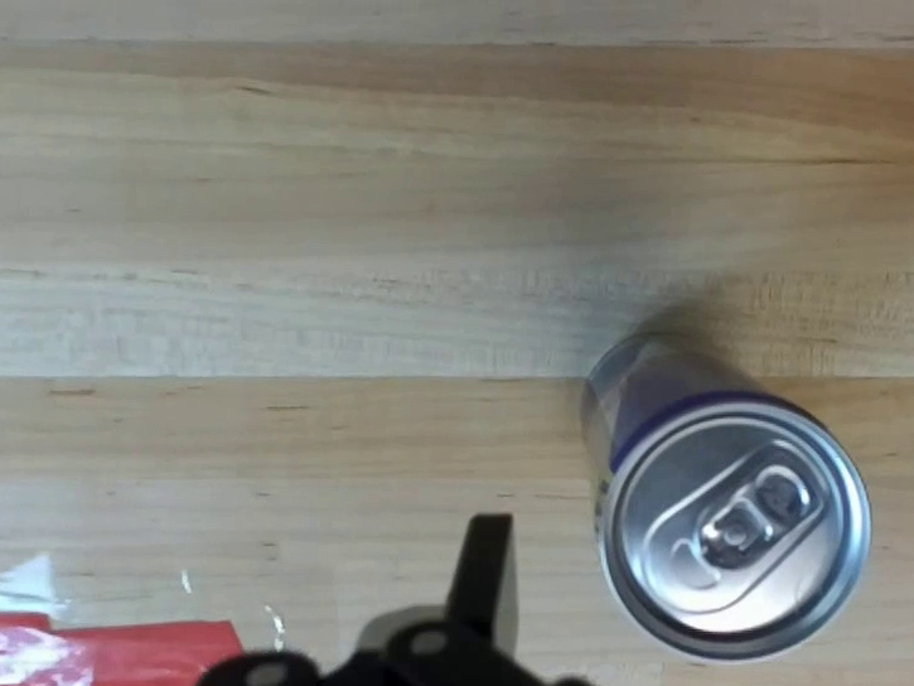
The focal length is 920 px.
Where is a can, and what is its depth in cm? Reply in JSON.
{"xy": [734, 505], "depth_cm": 17.5}
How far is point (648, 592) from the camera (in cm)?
18.0
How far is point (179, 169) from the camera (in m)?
0.283
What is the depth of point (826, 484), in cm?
17.4
